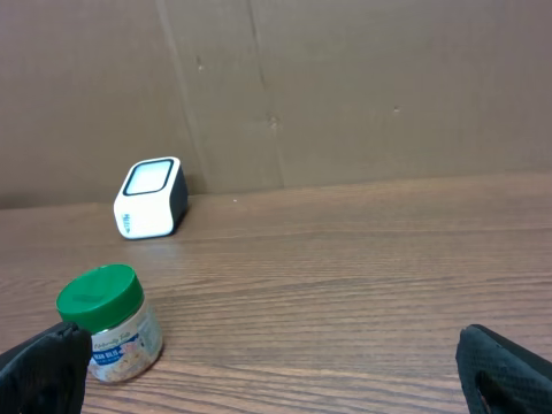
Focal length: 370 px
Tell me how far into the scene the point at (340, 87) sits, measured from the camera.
Roughly 0.562 m

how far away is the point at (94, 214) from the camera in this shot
Roughly 0.710 m

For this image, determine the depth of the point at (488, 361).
Roughly 0.080 m

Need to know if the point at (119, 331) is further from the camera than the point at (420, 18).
Nope

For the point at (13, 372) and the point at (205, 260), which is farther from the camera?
The point at (205, 260)

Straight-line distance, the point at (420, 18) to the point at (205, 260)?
Roughly 0.433 m

